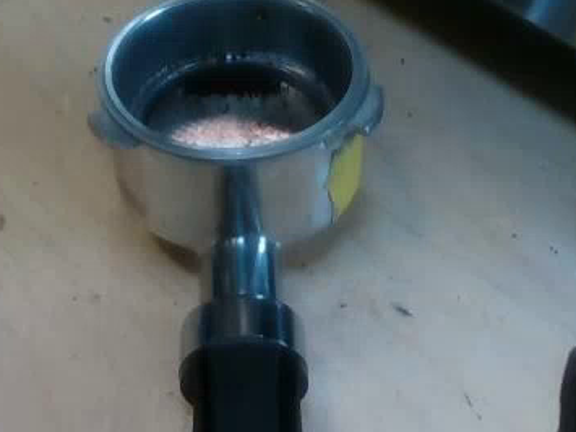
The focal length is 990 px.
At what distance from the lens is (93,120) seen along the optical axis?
0.693 ft

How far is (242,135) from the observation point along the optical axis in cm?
23.4

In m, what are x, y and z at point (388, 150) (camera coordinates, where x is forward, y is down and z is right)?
(0.258, -0.017, 0.026)

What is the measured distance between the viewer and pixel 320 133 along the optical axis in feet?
0.663

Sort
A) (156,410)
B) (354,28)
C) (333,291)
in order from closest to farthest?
(156,410)
(333,291)
(354,28)

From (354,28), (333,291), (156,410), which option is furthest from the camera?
(354,28)

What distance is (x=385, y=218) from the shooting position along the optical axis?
0.800 ft

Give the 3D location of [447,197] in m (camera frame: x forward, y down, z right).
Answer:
(0.250, -0.005, 0.039)

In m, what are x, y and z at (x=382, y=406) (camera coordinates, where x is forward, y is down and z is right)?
(0.212, 0.041, 0.020)

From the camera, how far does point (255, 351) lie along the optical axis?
0.620 ft

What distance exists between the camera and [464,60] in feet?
0.920

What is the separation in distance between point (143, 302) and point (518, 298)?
86 millimetres

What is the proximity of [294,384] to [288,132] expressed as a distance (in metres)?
0.069

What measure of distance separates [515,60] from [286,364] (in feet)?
0.433

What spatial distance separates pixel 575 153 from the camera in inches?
10.30

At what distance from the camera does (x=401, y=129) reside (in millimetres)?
263

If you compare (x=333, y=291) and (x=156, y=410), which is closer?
(x=156, y=410)

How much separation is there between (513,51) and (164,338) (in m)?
0.133

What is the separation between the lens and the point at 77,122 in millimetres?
256

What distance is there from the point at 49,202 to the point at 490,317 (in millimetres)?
108

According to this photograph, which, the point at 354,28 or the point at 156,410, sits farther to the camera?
the point at 354,28

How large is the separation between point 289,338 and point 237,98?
2.78 inches

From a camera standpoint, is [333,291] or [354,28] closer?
[333,291]
